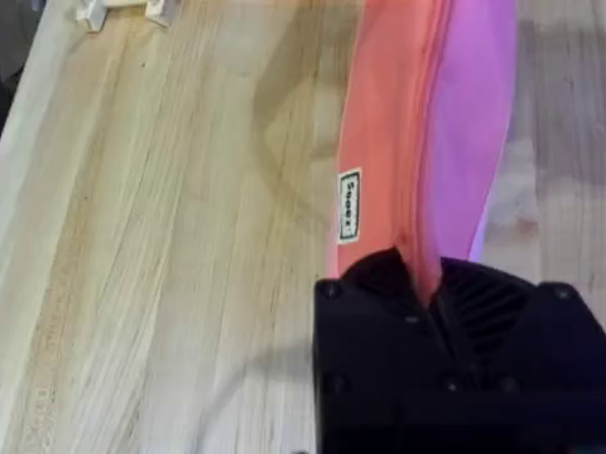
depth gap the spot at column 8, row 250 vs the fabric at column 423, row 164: 16.4 centimeters
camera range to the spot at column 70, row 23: 41.5 centimeters
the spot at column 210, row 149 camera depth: 33.1 centimeters
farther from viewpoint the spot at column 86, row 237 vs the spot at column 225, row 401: the spot at column 86, row 237
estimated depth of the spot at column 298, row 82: 33.2 centimeters
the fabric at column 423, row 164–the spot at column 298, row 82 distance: 17.8 centimeters
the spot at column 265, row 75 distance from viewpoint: 34.1 centimeters
